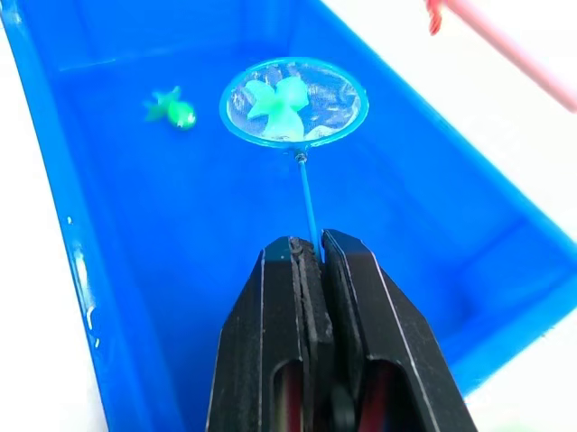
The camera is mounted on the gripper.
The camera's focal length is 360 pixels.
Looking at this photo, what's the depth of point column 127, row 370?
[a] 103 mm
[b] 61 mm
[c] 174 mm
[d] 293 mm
a
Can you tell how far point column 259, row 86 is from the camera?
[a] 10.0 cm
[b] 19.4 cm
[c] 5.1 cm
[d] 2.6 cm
b
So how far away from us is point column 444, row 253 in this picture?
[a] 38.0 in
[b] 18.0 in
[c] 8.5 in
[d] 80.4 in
c
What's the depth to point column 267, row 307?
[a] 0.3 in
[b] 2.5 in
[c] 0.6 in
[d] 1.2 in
b
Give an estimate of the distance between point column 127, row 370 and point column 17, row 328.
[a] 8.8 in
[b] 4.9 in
b
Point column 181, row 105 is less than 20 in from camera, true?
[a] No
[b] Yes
b
